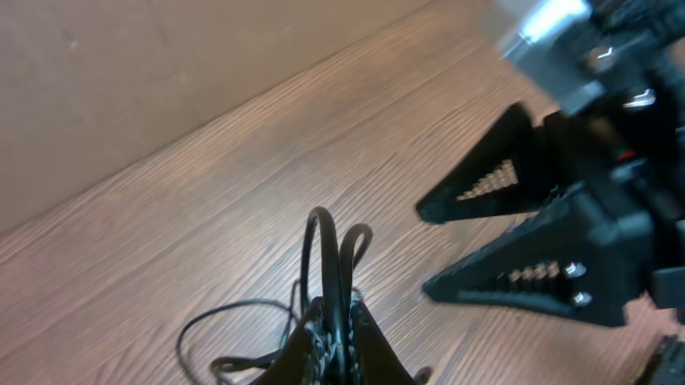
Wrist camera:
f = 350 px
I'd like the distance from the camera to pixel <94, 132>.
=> around 49 centimetres
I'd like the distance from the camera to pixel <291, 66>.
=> around 67 centimetres
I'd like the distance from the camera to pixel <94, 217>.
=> around 53 centimetres
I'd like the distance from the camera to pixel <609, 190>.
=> around 12 centimetres
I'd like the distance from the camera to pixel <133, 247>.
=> around 51 centimetres
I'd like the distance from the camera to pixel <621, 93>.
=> around 11 centimetres
